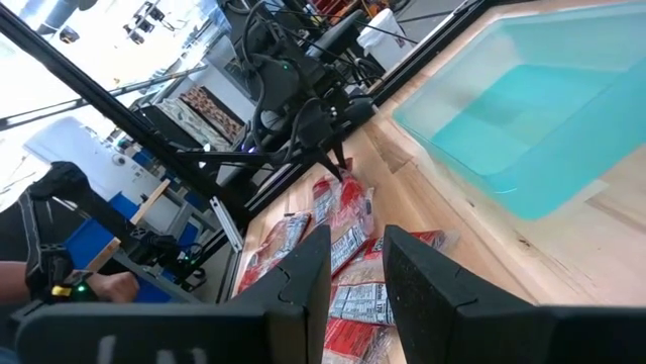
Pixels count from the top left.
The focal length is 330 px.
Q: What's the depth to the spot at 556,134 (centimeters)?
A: 23.1 cm.
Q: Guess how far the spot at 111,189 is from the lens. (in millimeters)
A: 3960 mm.
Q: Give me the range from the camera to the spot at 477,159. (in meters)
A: 0.375 m.
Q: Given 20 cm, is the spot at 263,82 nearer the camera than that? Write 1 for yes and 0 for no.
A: 0
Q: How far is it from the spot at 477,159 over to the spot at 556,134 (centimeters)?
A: 14.4 cm.
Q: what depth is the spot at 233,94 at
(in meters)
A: 4.883 m.
